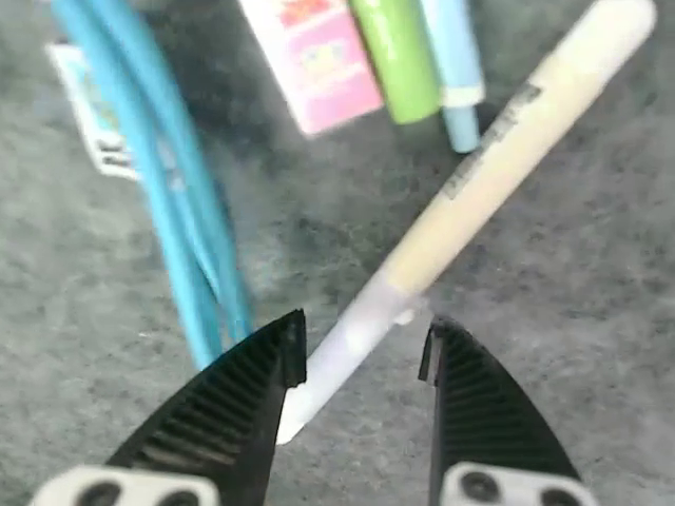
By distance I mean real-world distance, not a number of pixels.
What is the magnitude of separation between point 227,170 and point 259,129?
0.013m

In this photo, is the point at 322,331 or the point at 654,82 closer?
the point at 654,82

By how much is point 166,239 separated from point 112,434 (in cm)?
9.7

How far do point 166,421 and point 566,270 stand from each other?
0.318 ft

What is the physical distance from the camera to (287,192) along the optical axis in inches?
4.34

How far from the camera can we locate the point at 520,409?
94 mm

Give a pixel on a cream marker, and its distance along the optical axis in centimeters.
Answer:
(506, 137), 9.4 centimeters

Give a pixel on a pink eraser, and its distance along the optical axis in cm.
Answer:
(316,53), 8.0 cm

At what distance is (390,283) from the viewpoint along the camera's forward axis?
114mm

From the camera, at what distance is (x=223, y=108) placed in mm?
100

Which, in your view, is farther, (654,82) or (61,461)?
(61,461)

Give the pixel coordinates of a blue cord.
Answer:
(169, 200)

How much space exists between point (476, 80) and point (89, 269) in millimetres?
105

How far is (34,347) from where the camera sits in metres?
0.142

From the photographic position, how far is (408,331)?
5.18 inches

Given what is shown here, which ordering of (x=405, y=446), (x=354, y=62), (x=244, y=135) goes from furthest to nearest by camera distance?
1. (x=405, y=446)
2. (x=244, y=135)
3. (x=354, y=62)

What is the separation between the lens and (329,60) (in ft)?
0.264

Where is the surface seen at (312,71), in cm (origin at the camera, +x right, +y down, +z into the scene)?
(-0.6, -3.1, 8.2)

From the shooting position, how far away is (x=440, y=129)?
0.332 feet

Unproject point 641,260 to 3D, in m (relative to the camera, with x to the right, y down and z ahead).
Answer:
(0.071, 0.002, 0.116)
